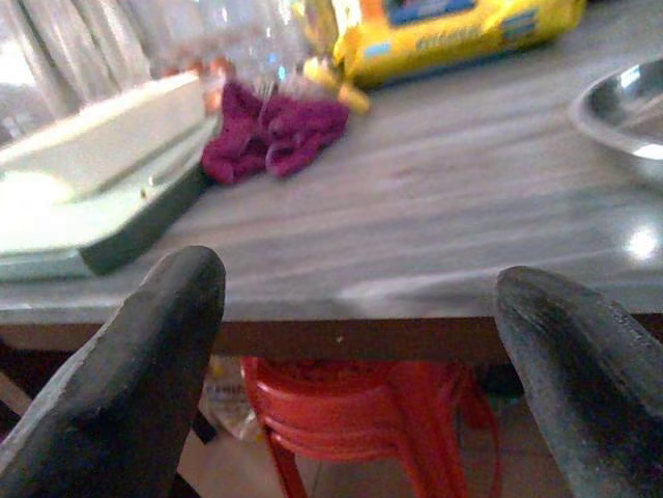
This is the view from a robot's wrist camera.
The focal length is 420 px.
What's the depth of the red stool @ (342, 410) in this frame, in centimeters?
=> ~46.6 centimeters
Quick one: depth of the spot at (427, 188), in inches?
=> ~9.6 inches
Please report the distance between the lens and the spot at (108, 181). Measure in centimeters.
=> ~35.2 centimeters
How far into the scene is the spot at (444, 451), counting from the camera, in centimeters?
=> ~49.8 centimeters
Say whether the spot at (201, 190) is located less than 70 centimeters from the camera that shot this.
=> Yes
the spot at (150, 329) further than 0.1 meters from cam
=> No
